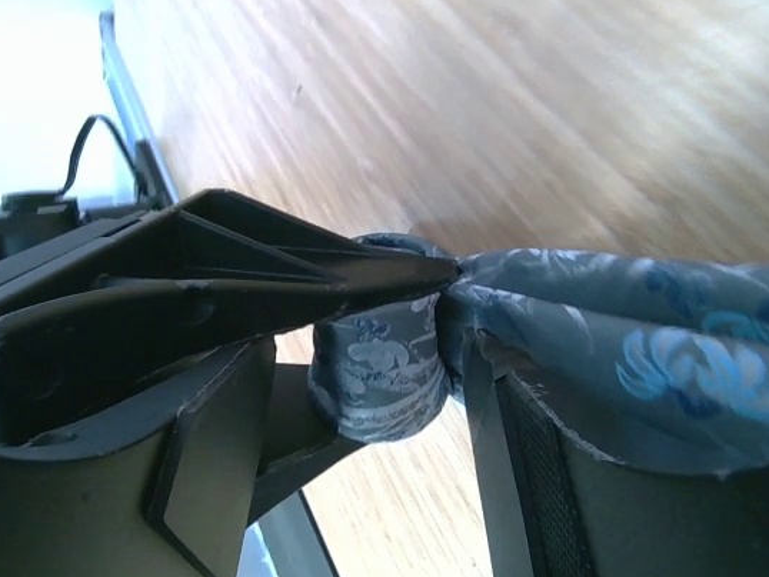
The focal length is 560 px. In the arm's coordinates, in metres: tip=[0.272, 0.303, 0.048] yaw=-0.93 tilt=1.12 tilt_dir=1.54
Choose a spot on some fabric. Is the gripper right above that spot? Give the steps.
Fabric: pixel (676, 367)
Spot straight below the gripper: (364, 338)
Offset right in the picture ≈ 0.071 m
Offset up in the picture ≈ 0.015 m (as if seen from straight overhead; perspective puts the point's pixel below the landing spot)
Picture right, in the arm's axes = (cos(yaw), sin(yaw)) = (cos(-0.93), sin(-0.93)) = (0.598, -0.802)
Picture up, in the arm's axes = (-sin(yaw), cos(yaw)) = (0.802, 0.598)
Move = offset right × picture right + offset up × picture up = 0.071 × (0.598, -0.802) + 0.015 × (0.802, 0.598) = (0.054, -0.048) m
New position = tip + move = (0.272, 0.303) + (0.054, -0.048) = (0.326, 0.255) m
Distance to move = √(0.054² + (-0.048)²) = 0.072 m
Lined up (within 0.02 m)? 0.072 ≥ 0.02, so no
